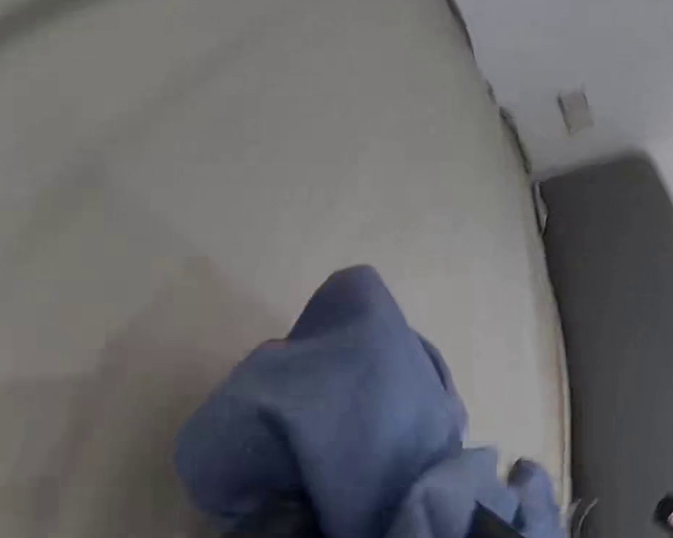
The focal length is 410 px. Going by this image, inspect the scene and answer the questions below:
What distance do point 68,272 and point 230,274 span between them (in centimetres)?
6.6

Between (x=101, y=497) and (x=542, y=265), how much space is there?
1.193m

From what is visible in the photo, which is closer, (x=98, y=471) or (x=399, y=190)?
(x=98, y=471)

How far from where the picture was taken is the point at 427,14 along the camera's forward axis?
642 mm

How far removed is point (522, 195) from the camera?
1.057m

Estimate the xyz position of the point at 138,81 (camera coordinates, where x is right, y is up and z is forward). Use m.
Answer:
(-0.078, 0.074, 0.140)

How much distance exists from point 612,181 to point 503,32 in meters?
0.690

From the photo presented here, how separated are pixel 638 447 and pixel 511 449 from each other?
2.236 feet

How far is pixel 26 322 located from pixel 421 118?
0.417 metres

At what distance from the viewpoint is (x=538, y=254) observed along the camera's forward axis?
1068mm

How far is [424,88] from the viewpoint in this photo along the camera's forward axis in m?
0.467

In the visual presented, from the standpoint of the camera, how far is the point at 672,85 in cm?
99.1

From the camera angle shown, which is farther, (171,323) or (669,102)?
(669,102)

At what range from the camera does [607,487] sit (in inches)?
30.51

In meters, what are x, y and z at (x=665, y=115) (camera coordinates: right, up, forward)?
(1.153, 0.590, 1.086)

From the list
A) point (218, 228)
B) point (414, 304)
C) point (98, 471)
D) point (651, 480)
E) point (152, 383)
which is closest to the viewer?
point (98, 471)

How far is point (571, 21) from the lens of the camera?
0.960m

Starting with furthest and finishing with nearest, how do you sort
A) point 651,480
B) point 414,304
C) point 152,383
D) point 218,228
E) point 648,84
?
point 648,84, point 651,480, point 414,304, point 218,228, point 152,383

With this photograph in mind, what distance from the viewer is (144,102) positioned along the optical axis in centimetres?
14.1

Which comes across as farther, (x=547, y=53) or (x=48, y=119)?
(x=547, y=53)

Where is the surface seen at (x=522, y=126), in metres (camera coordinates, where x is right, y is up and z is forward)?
(0.653, 0.527, 1.314)

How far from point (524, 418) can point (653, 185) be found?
1.181m

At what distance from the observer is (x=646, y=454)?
75.4cm
